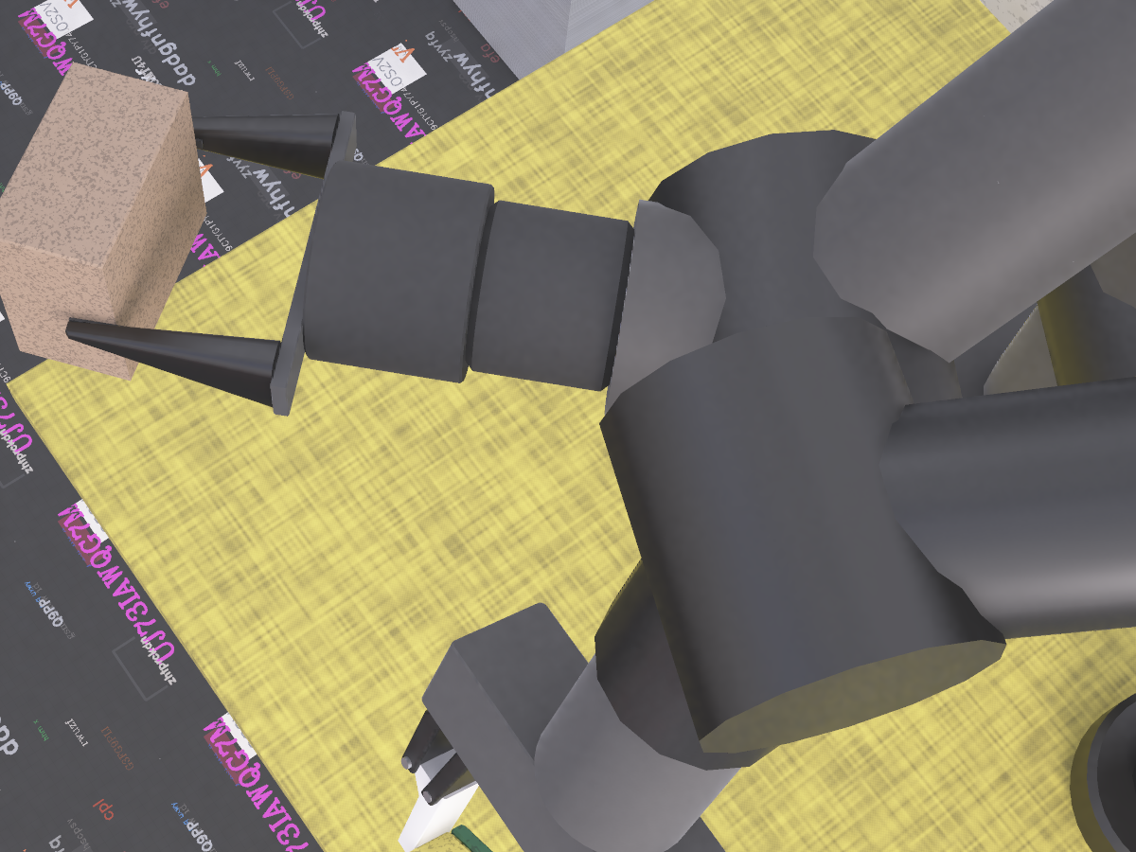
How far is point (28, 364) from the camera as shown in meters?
2.009

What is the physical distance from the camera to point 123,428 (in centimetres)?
101.3

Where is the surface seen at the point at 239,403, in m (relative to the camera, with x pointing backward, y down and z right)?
(-1.024, -0.013, -0.186)

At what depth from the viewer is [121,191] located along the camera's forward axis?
0.659 m

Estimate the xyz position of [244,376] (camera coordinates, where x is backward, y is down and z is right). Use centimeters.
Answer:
(-66.2, -1.8, -11.8)

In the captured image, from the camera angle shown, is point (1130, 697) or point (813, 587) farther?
point (1130, 697)

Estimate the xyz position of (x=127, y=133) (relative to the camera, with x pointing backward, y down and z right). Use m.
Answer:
(-0.672, -0.109, -0.164)

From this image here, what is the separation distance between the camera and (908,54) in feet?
3.765

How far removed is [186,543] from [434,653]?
149 mm

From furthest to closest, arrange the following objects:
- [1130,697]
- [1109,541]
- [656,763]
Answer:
[1130,697], [656,763], [1109,541]

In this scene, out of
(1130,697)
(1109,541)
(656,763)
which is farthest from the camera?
(1130,697)

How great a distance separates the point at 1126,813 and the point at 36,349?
0.593 m

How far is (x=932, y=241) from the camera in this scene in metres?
0.630

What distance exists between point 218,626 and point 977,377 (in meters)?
0.444

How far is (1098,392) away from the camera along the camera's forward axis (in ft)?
1.504

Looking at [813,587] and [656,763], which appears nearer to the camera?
[813,587]

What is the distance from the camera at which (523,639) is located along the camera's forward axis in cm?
61.0

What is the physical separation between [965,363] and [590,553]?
0.786 feet

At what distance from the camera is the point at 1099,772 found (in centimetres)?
94.3

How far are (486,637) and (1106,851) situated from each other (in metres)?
0.480

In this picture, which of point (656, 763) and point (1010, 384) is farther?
point (1010, 384)

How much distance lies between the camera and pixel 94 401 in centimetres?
101.8

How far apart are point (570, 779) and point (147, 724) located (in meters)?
1.397
